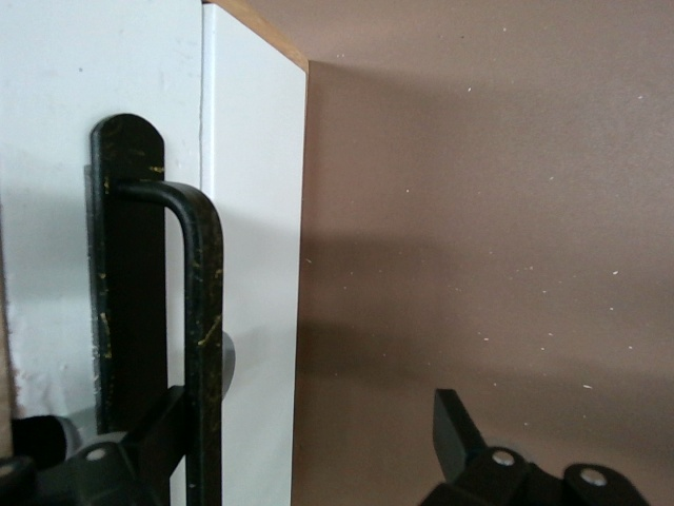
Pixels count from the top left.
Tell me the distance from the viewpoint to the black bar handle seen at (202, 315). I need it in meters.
0.12 meters
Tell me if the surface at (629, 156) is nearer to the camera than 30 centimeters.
yes
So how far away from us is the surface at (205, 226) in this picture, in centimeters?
12 centimeters
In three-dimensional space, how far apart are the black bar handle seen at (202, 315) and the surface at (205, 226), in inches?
1 inch
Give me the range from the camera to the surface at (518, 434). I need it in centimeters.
26 centimeters
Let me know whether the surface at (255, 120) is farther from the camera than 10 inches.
no
